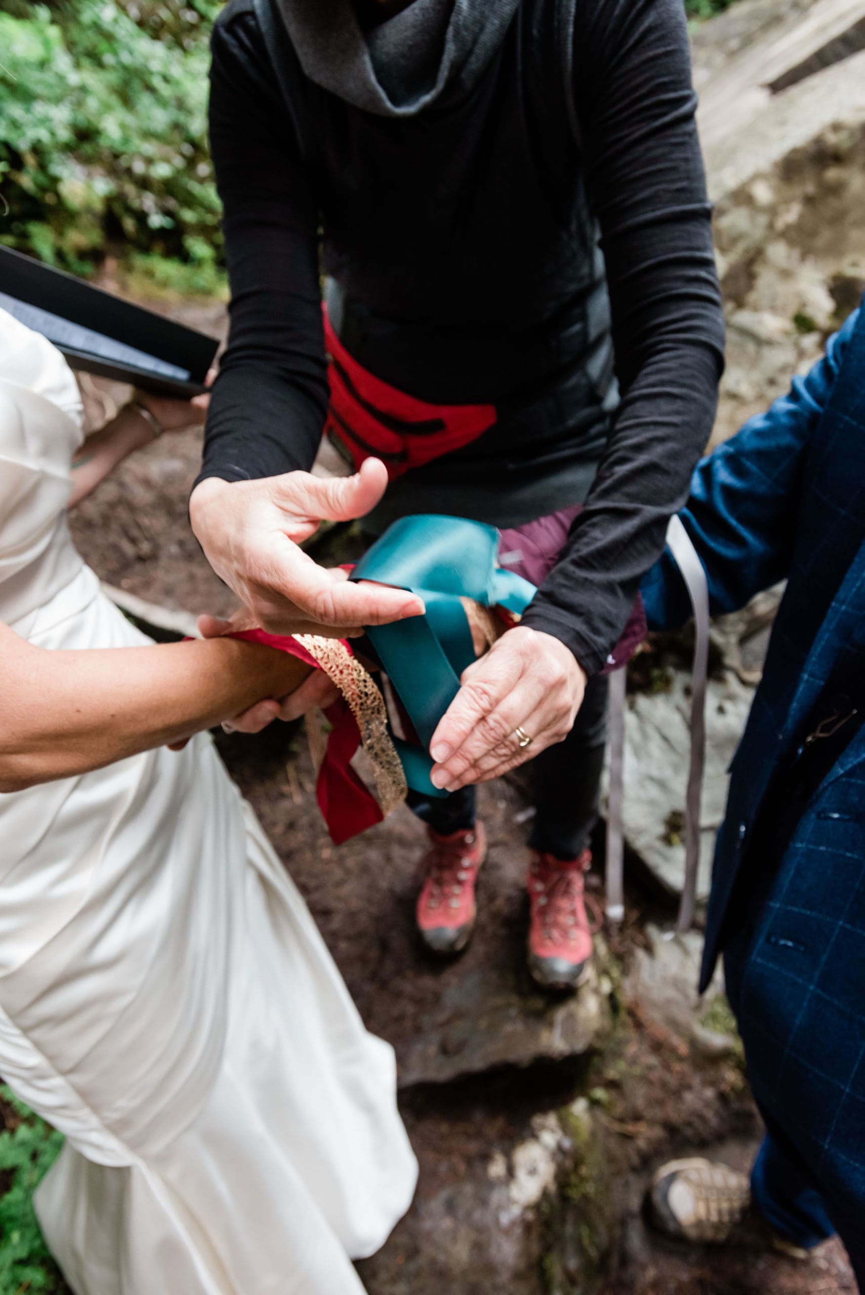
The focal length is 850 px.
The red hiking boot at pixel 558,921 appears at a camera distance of 1167 mm.
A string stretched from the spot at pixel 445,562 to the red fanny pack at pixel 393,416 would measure 297 mm.
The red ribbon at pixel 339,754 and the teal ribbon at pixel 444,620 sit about 157 mm from each other.
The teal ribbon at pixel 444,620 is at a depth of 603 mm.
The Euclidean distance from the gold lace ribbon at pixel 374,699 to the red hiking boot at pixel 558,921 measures 661 mm.
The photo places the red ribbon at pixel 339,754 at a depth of 685 mm.
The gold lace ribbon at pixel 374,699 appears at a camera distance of 641 mm.
